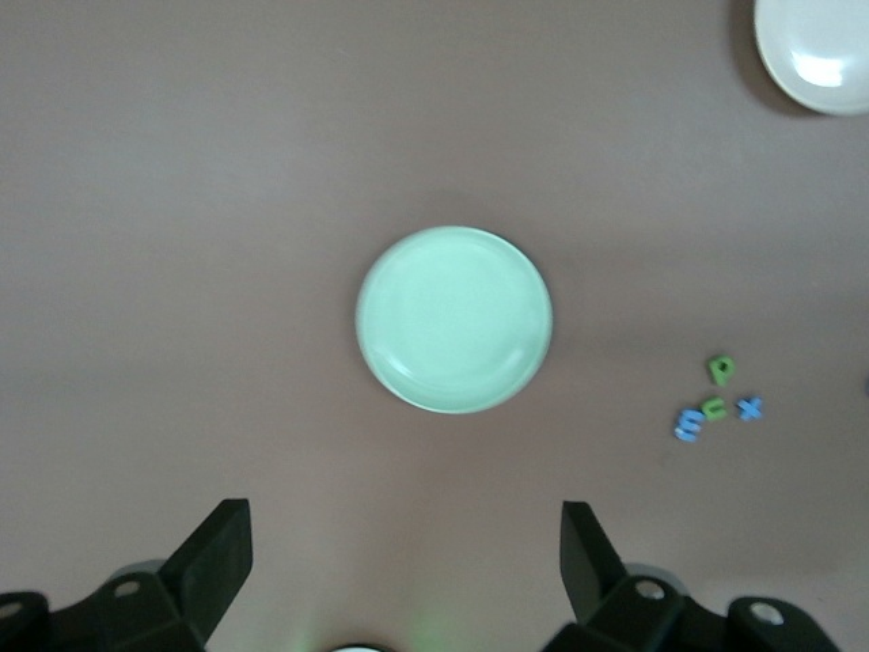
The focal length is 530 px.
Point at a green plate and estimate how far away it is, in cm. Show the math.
Pixel: (454, 311)
Edges: (356, 319), (551, 319)
Size in the image = 551 − 356 = 195 px
Actual size ≈ 20.4 cm
Distance from the camera = focal length × actual size / size in the image = 530 × 20.4 / 195 = 55.4 cm
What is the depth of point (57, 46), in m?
0.501
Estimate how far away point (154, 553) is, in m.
0.636
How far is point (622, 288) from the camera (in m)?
0.577
